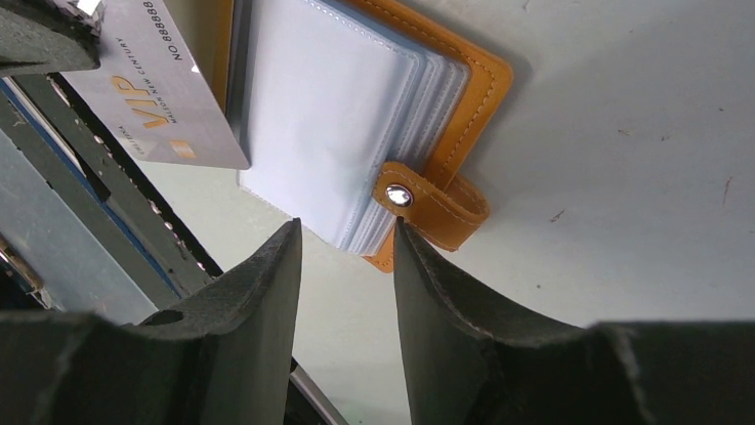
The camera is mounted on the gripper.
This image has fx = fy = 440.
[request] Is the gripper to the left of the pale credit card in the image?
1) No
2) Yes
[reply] 1
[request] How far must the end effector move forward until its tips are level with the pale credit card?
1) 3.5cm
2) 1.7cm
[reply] 1
